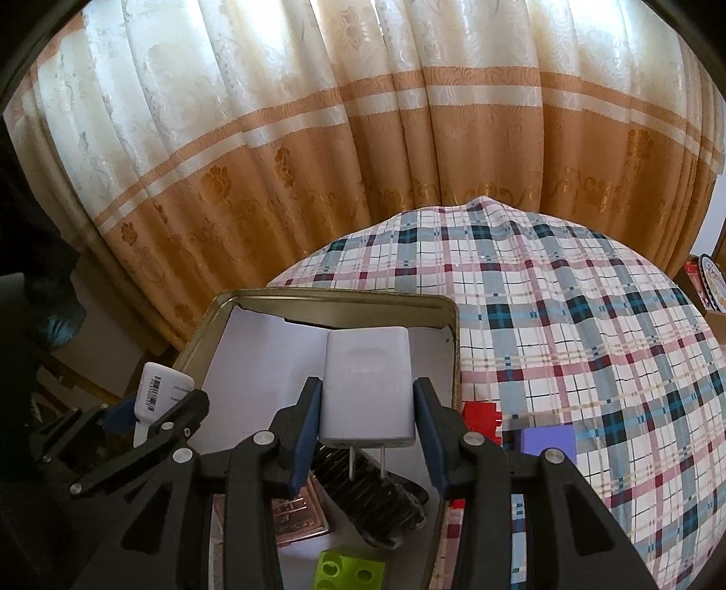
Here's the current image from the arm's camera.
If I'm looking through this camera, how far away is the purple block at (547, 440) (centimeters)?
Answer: 13 centimeters
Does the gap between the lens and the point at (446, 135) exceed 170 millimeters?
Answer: yes
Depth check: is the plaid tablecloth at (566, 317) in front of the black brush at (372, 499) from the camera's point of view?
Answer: no
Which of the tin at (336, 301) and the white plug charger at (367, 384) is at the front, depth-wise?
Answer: the white plug charger
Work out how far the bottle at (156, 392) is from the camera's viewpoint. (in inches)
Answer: 5 inches
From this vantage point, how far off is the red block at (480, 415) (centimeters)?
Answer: 14 centimeters
